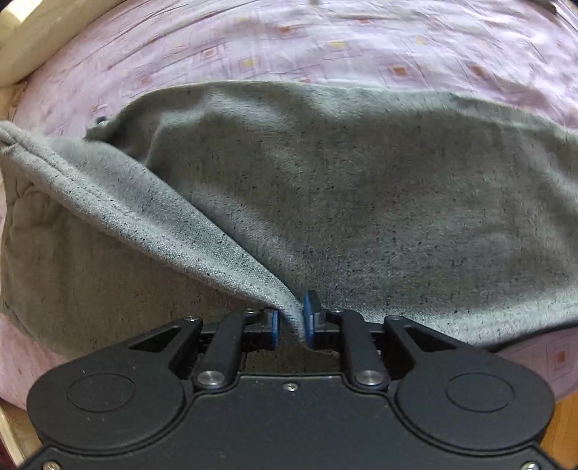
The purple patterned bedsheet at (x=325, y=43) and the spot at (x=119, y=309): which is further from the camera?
The purple patterned bedsheet at (x=325, y=43).
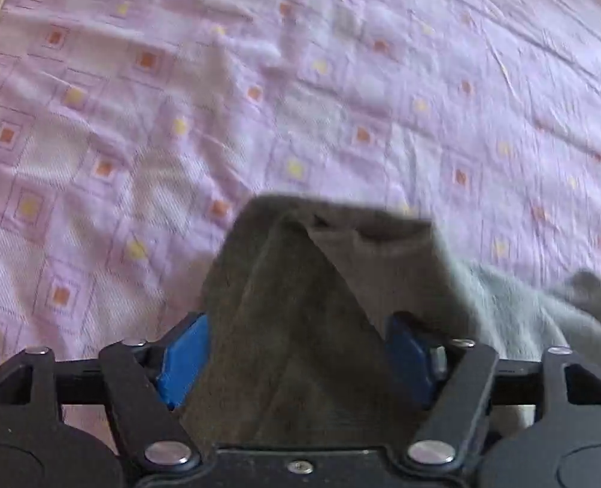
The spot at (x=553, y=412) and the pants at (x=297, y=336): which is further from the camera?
The pants at (x=297, y=336).
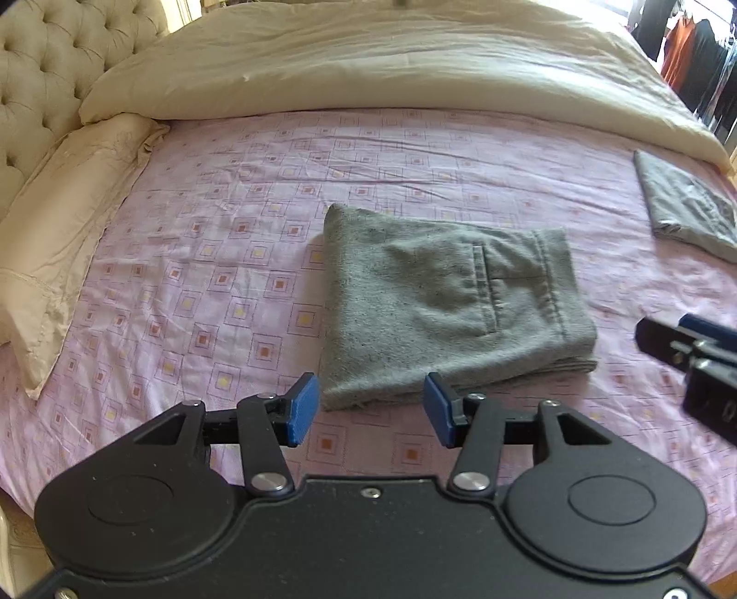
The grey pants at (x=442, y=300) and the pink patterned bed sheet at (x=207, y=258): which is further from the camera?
The pink patterned bed sheet.
